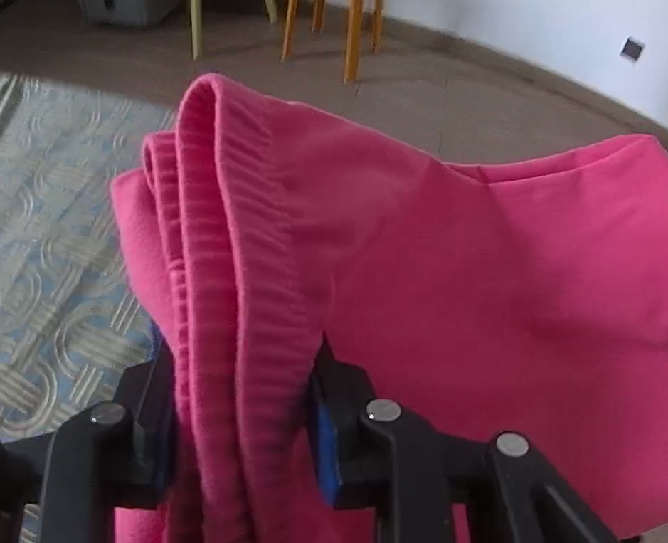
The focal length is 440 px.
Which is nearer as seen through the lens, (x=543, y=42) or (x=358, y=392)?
(x=358, y=392)

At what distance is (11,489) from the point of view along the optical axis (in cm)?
5.6

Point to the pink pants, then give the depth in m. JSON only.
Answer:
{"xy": [509, 284], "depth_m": 0.192}

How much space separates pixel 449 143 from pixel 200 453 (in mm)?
1351

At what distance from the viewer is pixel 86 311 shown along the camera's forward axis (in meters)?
0.289

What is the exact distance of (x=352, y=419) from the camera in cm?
8.2

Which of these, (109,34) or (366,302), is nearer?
(366,302)

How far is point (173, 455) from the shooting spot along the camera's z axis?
3.01 inches

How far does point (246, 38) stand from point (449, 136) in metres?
0.858

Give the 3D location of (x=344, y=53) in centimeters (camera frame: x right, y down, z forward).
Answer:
(6.6, -80.4, 149.8)

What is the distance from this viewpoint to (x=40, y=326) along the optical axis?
27.5 cm

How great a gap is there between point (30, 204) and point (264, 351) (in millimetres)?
355

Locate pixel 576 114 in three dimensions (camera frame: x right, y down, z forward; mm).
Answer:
(1025, -587, 1512)

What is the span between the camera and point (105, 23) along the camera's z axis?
4.819 ft

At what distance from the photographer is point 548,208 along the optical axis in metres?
0.218

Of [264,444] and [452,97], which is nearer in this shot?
[264,444]

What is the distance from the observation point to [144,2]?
1334 millimetres

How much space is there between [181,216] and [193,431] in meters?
0.049
